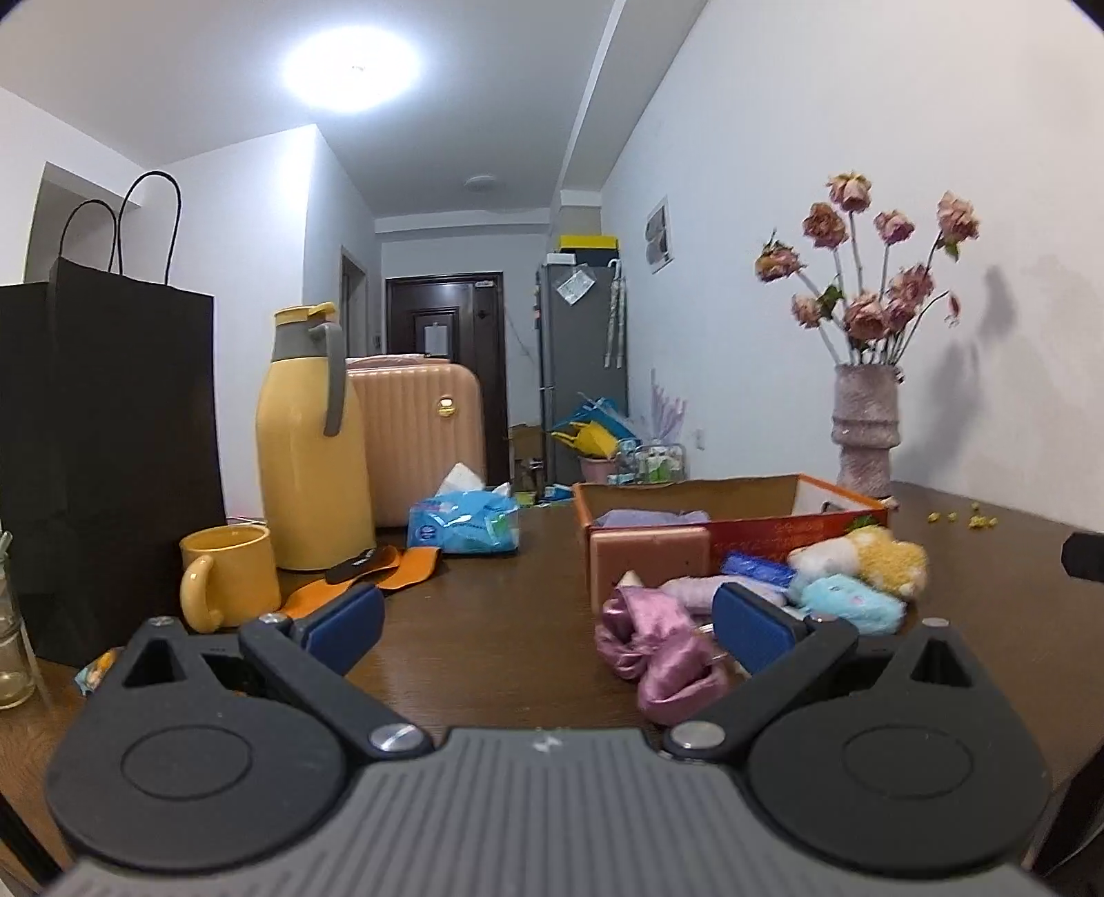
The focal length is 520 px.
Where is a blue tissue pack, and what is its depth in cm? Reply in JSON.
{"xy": [463, 529], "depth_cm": 61.5}
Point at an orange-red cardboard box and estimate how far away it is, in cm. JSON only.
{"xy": [724, 535], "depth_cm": 46.7}
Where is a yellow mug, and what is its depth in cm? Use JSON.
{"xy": [228, 584], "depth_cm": 39.0}
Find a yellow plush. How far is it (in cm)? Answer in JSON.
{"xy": [890, 558], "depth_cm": 39.2}
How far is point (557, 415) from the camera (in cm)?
342.3
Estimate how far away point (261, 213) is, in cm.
256.7
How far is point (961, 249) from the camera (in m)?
0.696
